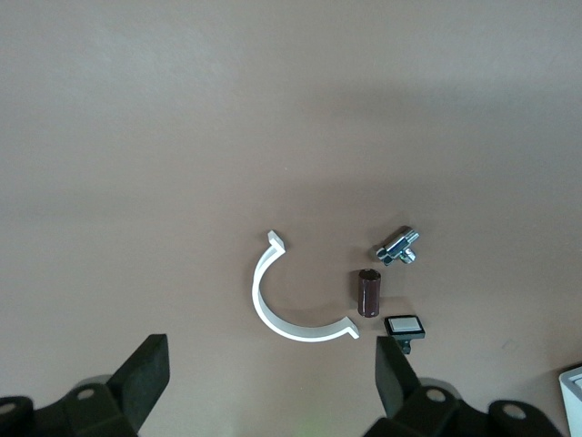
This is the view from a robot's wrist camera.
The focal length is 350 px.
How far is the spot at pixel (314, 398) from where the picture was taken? It's roughly 57.2 cm from the lens.
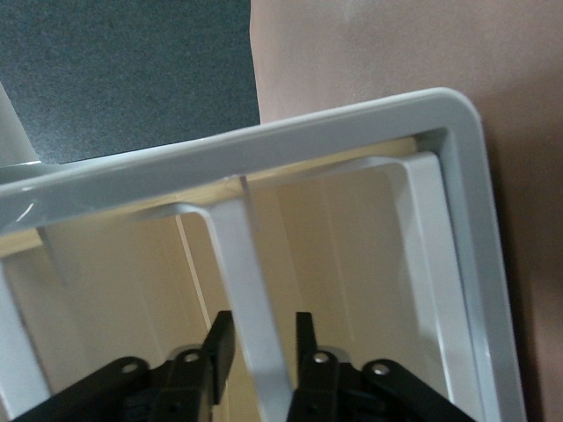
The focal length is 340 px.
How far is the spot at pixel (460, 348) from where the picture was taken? It's roughly 12.5 cm from the lens.
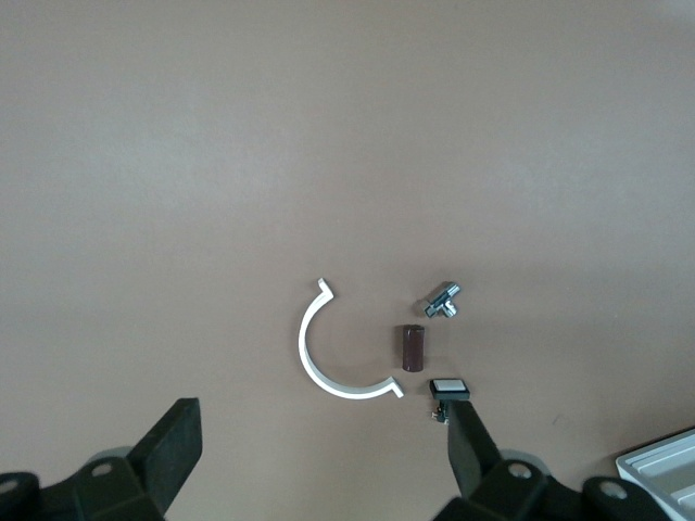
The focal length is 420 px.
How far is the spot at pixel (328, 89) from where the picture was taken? It's roughly 55.1 cm from the lens.
